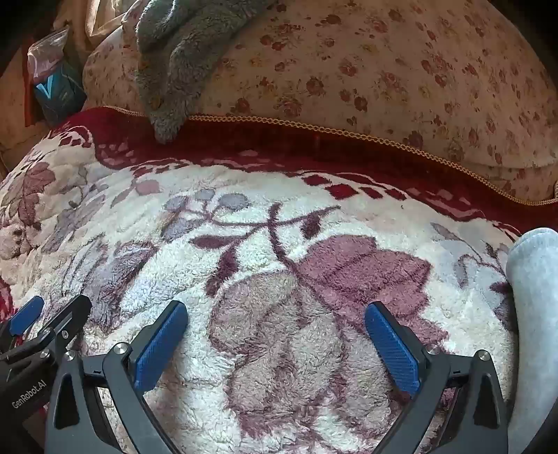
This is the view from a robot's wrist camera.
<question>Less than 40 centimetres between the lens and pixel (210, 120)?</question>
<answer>yes</answer>
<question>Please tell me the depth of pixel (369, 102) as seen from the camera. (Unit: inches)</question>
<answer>About 9.0 inches.</answer>
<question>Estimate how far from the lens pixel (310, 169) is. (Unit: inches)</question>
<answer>The camera is 9.0 inches from pixel (310, 169).</answer>
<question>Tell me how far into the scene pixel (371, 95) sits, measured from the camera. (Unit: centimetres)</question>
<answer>Somewhere near 22.2 centimetres.</answer>
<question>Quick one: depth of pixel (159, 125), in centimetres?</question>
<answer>28.1 centimetres.</answer>
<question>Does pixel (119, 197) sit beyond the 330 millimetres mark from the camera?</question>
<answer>no</answer>
